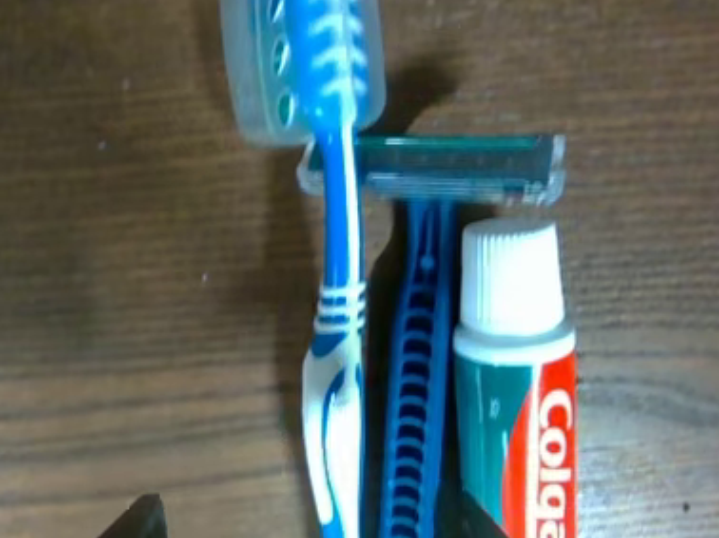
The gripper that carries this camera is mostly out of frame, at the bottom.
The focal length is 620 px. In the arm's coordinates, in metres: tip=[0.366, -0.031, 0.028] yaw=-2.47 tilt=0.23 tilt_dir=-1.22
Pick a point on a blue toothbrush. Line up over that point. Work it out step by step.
Blue toothbrush: pixel (333, 248)
Where the gripper would land: (263, 430)
Offset right in the image ~ 0.011 m
Offset up in the image ~ 0.041 m
Image right, in the arm's axes = (cos(yaw), sin(yaw)) = (cos(-2.47), sin(-2.47)) = (-0.783, -0.622)
Image up, in the arm's axes = (-sin(yaw), cos(yaw)) = (0.622, -0.783)
Move = offset right * image right + offset up * image up = 0.011 * (-0.783, -0.622) + 0.041 * (0.622, -0.783) = (0.017, -0.039) m
New position = tip + move = (0.366, -0.031) + (0.017, -0.039) = (0.383, -0.070) m
Length of the move = sqrt(0.017**2 + (-0.039)**2) = 0.043 m
Lined up before the move (within 0.02 m)? 0.043 >= 0.02, so no
